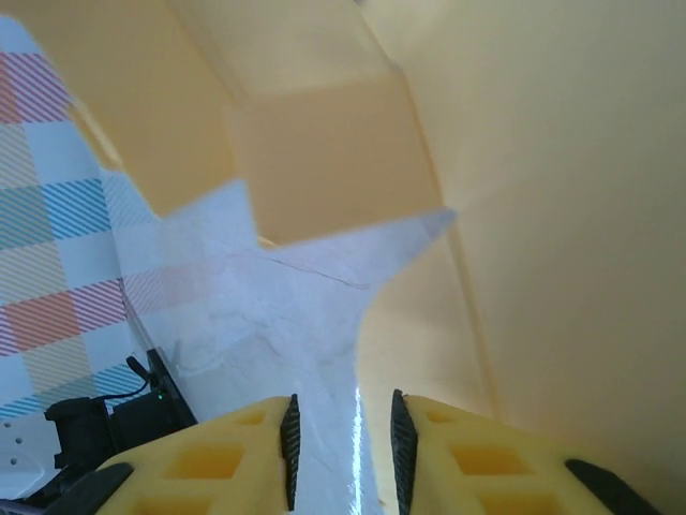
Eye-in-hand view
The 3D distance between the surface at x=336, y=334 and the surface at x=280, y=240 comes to 7.4 centimetres.
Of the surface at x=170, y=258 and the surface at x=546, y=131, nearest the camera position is the surface at x=546, y=131.
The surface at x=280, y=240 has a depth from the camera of 9.5 centimetres.
